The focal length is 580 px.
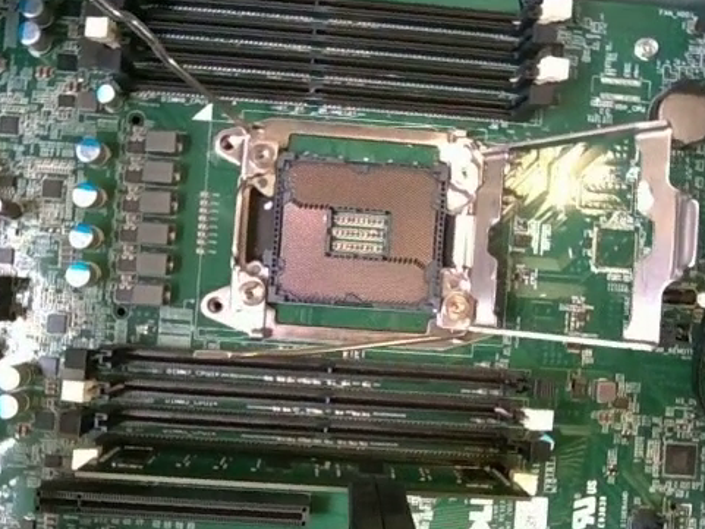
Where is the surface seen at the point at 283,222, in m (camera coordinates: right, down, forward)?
(-0.024, -0.014, 0.198)

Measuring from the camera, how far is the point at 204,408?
195 mm

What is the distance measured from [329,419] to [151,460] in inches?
2.32

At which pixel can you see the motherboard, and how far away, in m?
(600,252), 0.208 m

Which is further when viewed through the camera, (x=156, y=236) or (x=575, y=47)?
(x=575, y=47)

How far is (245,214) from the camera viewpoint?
0.648 feet

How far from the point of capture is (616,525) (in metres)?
0.202

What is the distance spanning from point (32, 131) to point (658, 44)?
0.734 feet

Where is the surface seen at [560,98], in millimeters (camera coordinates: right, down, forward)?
(74, -59, 210)

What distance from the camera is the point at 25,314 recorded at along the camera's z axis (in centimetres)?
19.3

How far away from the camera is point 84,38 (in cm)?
19.1

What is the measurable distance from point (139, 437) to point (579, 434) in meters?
0.153

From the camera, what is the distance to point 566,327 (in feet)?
0.675

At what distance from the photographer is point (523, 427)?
190 millimetres

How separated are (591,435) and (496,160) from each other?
0.337 ft

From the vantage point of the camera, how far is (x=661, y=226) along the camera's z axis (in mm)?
153
